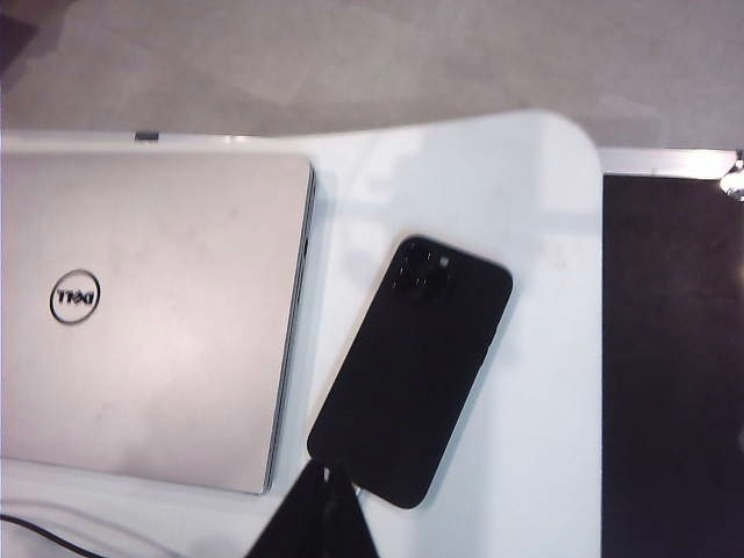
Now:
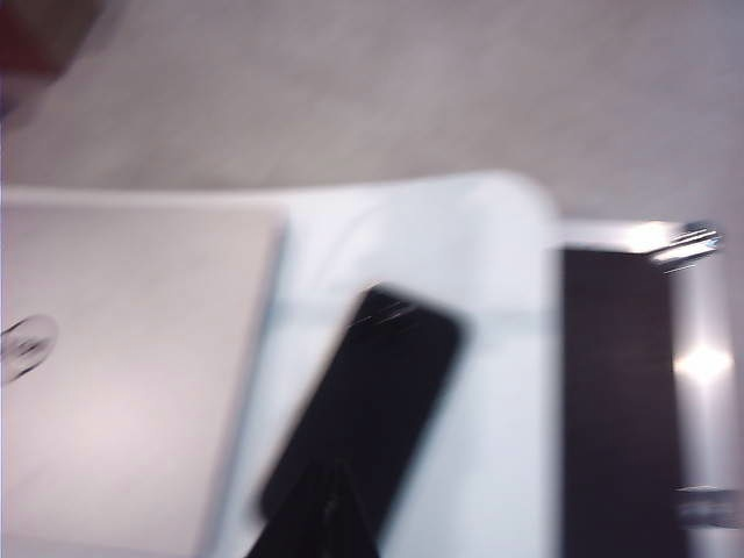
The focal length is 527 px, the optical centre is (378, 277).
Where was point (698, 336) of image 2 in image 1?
out of view
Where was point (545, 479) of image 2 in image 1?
[580, 435]
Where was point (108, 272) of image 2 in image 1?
[145, 225]
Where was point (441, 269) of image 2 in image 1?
[479, 220]
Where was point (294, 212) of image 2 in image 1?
[327, 158]
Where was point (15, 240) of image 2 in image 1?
[52, 191]
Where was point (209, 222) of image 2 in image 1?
[241, 172]
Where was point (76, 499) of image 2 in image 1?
[132, 444]
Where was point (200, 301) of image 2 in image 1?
[236, 255]
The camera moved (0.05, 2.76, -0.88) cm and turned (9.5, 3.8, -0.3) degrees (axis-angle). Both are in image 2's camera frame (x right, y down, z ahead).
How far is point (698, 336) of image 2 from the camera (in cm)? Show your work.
Same point in image 1: out of view, so can't triangulate
Depth by eye ≈ 33.4 cm
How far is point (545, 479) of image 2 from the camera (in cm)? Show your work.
Same point in image 1: (580, 435)
Lens distortion: small
With the camera's turn undone = (580, 435) rotated by (-9.5, -3.8, 0.3) degrees = (552, 532)
Parallax in y = 532 − 479 = 53 px
Pixels from centre = 532 − 277 = 255 px
Depth = (focal length × move down − pixels from centre × move ahead) / parallax = (527 × 2.76 − 255 × (-0.88)) / 53 = (1454.52 − (-224.4)) / 53 = 1678.92 / 53 = 31.7 cm
